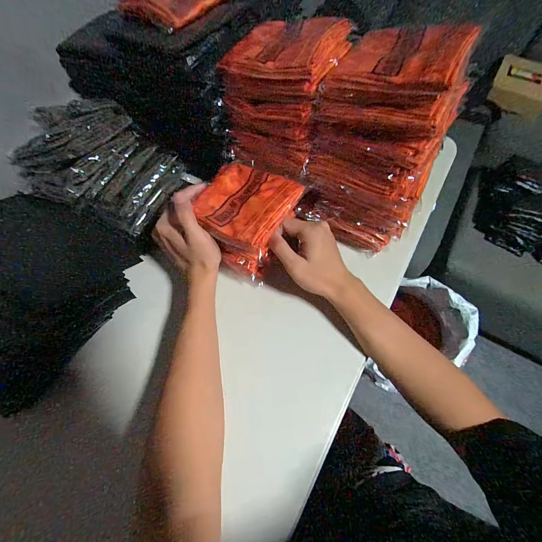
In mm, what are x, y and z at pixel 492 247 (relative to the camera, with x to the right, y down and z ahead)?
(863, -93, 1104)

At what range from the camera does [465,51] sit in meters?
0.27

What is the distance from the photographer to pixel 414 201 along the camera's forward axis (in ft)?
1.21

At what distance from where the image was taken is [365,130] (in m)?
0.31

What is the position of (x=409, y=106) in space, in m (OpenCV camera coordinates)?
(0.133, -0.158, 0.272)

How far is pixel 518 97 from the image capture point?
47.91 inches

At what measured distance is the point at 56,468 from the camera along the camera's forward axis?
1.189 feet

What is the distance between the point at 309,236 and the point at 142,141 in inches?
12.46

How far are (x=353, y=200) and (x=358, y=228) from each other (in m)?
0.05

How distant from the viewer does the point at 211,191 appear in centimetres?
37.9

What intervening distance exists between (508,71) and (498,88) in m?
0.08

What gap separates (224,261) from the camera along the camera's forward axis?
0.39m

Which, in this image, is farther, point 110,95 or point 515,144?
point 515,144

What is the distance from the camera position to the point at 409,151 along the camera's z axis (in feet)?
0.98

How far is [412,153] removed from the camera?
11.86 inches

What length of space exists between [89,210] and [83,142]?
3.73 inches

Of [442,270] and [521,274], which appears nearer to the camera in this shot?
[521,274]

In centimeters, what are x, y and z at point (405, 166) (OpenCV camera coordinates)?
(14.9, -11.6, 31.4)

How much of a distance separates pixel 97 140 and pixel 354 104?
1.181 feet

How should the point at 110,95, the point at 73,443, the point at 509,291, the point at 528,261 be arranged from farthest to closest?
the point at 509,291, the point at 528,261, the point at 110,95, the point at 73,443

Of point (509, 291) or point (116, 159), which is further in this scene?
point (509, 291)

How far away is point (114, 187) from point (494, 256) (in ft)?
4.34

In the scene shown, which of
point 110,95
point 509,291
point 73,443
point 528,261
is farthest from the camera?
point 509,291
